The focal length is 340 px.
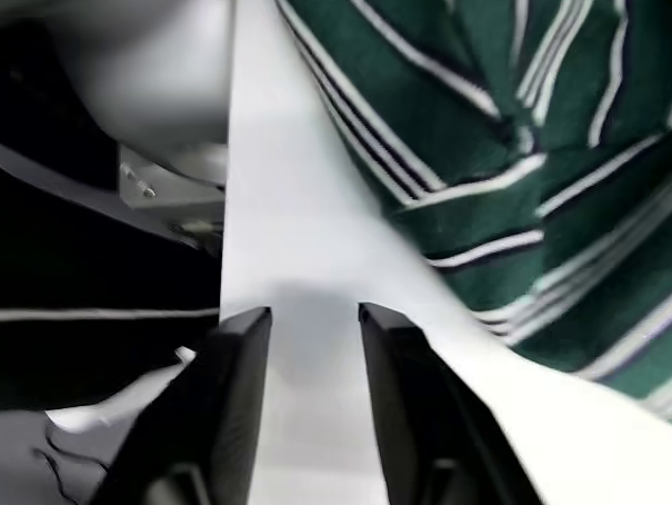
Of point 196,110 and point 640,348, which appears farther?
point 196,110

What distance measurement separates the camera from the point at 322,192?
14.2 centimetres

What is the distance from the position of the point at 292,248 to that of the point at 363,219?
0.106 feet

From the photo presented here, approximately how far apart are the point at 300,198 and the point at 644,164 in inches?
4.93

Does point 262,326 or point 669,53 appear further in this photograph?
point 669,53

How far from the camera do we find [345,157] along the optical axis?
0.141 m

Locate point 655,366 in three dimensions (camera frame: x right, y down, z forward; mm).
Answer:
(99, 35, 104)

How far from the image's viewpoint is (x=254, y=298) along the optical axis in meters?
0.142

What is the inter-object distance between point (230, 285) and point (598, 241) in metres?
0.141

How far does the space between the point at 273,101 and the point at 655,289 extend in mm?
154

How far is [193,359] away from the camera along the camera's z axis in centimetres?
7.3

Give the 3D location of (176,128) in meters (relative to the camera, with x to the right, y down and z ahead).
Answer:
(-0.100, -0.077, 0.213)

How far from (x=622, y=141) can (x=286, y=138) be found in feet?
0.416

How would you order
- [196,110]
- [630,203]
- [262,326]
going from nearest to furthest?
[262,326] < [630,203] < [196,110]

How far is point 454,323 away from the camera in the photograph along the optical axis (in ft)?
0.410

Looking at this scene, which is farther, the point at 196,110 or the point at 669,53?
the point at 196,110

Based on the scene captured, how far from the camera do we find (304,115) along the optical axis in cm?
14.6

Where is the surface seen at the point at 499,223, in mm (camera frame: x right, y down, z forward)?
(52, -9, 110)

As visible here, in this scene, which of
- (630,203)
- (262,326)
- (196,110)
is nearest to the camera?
(262,326)

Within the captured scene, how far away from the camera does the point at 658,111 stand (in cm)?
12.3

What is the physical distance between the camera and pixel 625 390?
107 mm

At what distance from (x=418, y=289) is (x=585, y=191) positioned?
67 millimetres

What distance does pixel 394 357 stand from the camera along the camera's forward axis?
0.069 meters
